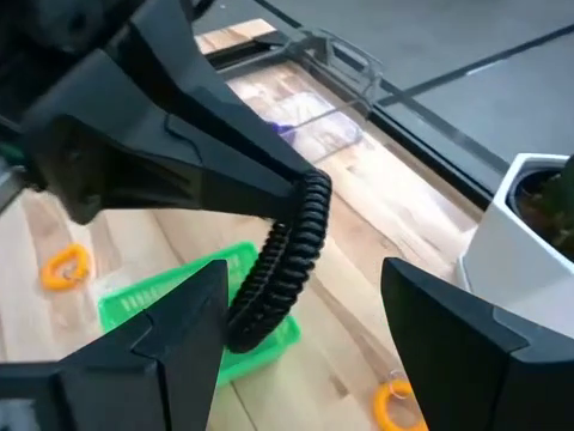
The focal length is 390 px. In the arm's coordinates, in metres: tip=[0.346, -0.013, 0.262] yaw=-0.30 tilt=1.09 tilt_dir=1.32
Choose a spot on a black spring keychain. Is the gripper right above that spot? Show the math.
Black spring keychain: at (284, 256)
Where the gripper would land: (313, 278)
Offset right in the image ≈ -0.008 m
Offset up in the image ≈ 0.001 m
Image right, in the arm's axes = (cos(yaw), sin(yaw)) = (cos(-0.30), sin(-0.30)) = (0.955, -0.296)
Image up, in the arm's axes = (-sin(yaw), cos(yaw)) = (0.296, 0.955)
Move = offset right · image right + offset up · image up = -0.008 · (0.955, -0.296) + 0.001 · (0.296, 0.955) = (-0.007, 0.003) m
Target = tip + move = (0.346, -0.013) + (-0.007, 0.003) = (0.339, -0.010) m
Distance to move = √((-0.007)² + 0.003²) = 0.008 m
Lined up (within 0.02 m)? 0.008 < 0.02, so yes
